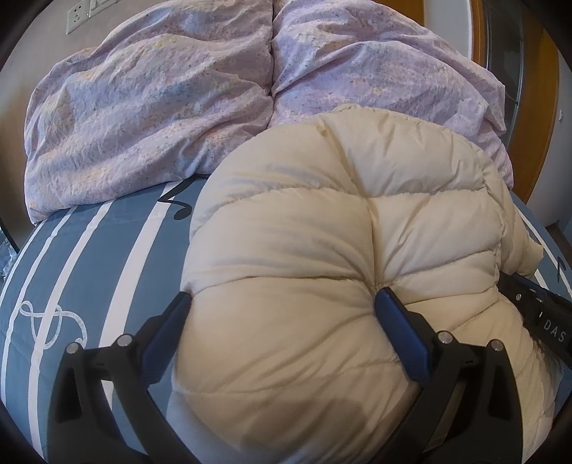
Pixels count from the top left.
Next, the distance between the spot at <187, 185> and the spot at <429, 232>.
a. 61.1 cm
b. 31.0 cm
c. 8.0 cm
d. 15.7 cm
b

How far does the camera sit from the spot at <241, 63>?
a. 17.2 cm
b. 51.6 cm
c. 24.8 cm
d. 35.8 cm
c

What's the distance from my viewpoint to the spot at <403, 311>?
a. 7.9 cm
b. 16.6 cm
a

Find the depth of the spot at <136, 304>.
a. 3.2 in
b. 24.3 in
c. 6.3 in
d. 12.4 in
c

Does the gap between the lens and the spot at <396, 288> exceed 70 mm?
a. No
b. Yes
b

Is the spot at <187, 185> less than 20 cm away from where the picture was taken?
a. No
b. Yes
a

